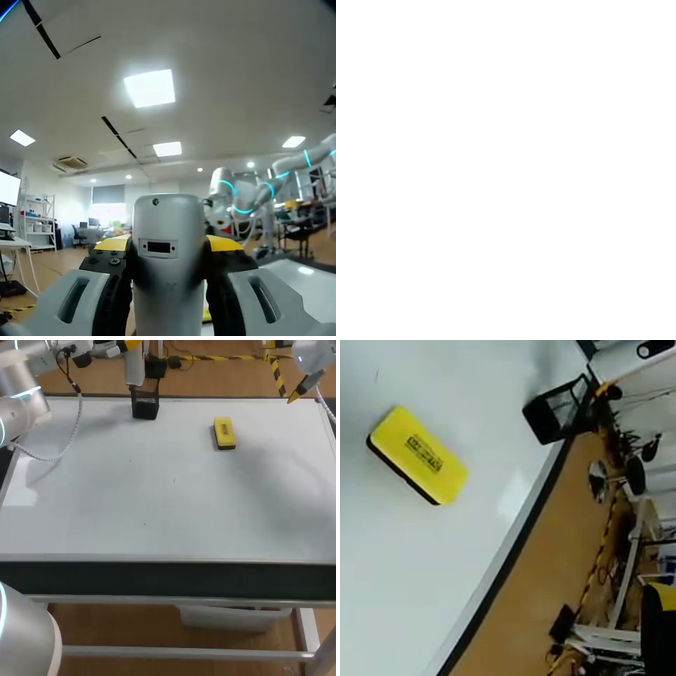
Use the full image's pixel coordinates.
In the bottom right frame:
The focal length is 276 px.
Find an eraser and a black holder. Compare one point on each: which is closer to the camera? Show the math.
Eraser: pixel (417, 454), depth ≈ 27.1 cm
Black holder: pixel (564, 408), depth ≈ 39.5 cm
Compare the depths: 27.1 < 39.5
Answer: eraser
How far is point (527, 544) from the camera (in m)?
1.524
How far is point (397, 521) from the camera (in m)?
0.268
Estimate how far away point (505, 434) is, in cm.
39.6
